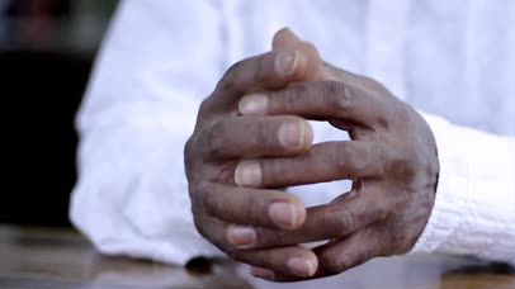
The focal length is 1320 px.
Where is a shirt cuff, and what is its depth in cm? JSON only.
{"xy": [483, 195], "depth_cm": 78.3}
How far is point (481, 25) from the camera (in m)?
1.037
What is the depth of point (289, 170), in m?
0.681
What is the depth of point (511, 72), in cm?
103.2
